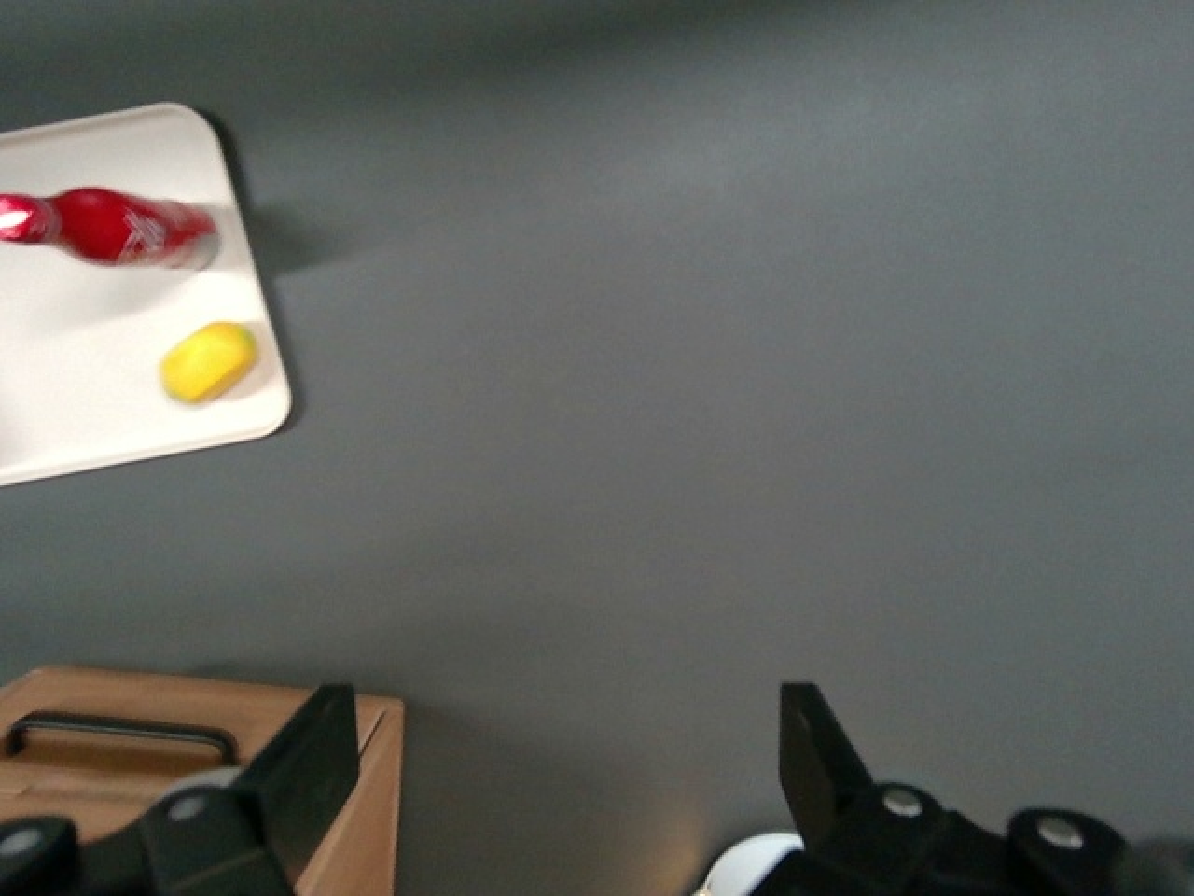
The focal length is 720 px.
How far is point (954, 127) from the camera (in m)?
0.566
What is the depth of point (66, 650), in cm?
63.5
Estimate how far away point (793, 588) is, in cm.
65.2
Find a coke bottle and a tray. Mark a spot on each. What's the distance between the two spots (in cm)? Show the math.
Coke bottle: pixel (101, 224), depth ≈ 42.3 cm
Tray: pixel (88, 331), depth ≈ 57.1 cm
Difference in the image plane ≈ 12.2 cm
Depth difference = 57.1 − 42.3 = 14.8 cm
Total distance = √(difference in the image plane² + depth difference²) = √(12.2² + 14.8²) = 19.2 cm
